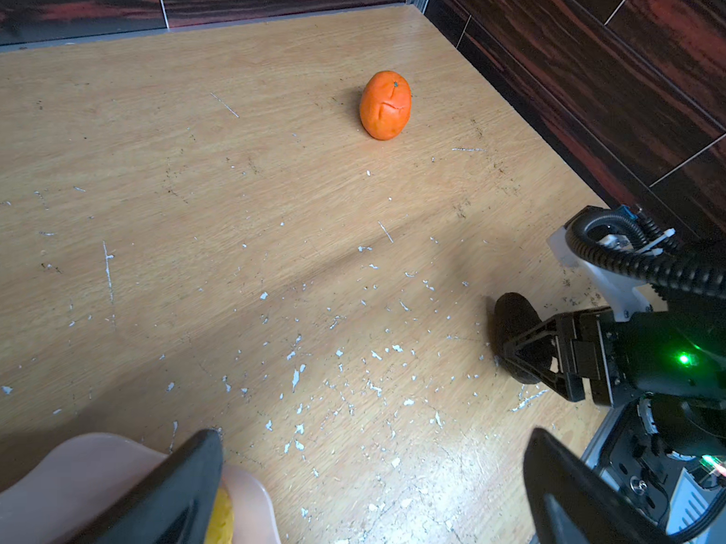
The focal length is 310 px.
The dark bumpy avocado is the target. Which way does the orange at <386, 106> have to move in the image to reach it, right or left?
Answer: right
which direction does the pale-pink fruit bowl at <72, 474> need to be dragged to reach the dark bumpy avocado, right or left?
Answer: right
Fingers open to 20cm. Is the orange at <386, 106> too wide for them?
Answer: no
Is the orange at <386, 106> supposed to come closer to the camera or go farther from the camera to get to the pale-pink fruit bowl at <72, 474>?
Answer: closer
